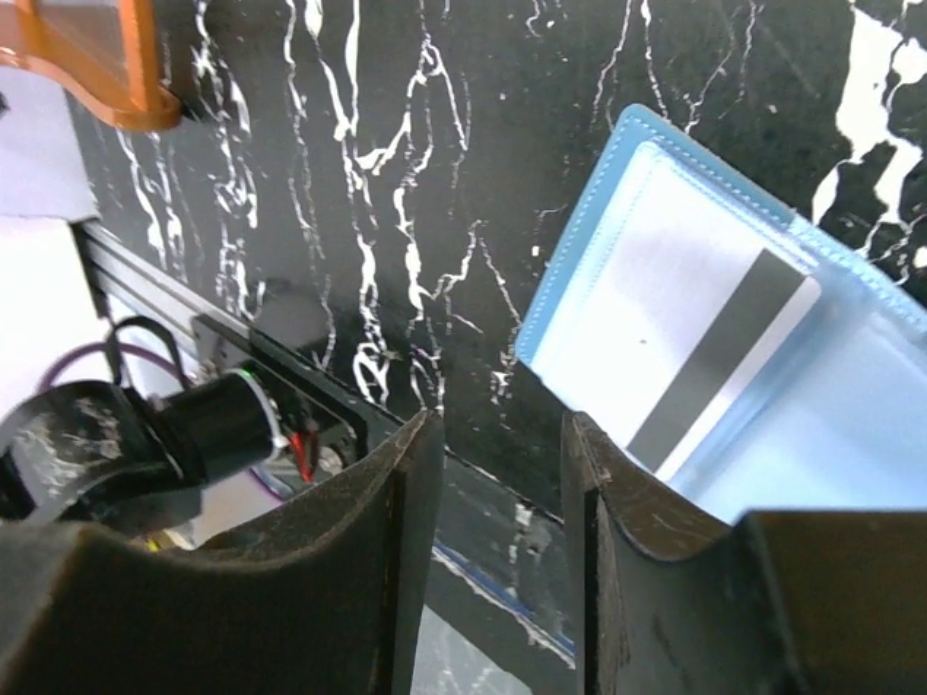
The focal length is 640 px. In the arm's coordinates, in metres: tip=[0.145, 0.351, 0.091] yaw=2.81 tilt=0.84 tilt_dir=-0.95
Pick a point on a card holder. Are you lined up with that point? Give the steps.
Card holder: pixel (772, 380)
Spot straight below the gripper: (648, 342)
Offset right in the image ≈ 0.039 m
Offset up in the image ≈ 0.000 m
Image right, in the arm's axes = (cos(yaw), sin(yaw)) = (cos(2.81), sin(2.81)) = (-0.946, 0.326)
Image up, in the arm's axes = (-sin(yaw), cos(yaw)) = (-0.326, -0.946)
Move = offset right × image right + offset up × image up = 0.039 × (-0.946, 0.326) + 0.000 × (-0.326, -0.946) = (-0.037, 0.013) m
New position = tip + move = (0.145, 0.351) + (-0.037, 0.013) = (0.108, 0.364) m
Length of the move = √((-0.037)² + 0.013²) = 0.039 m
Lined up (within 0.02 m)? 0.039 ≥ 0.02, so no
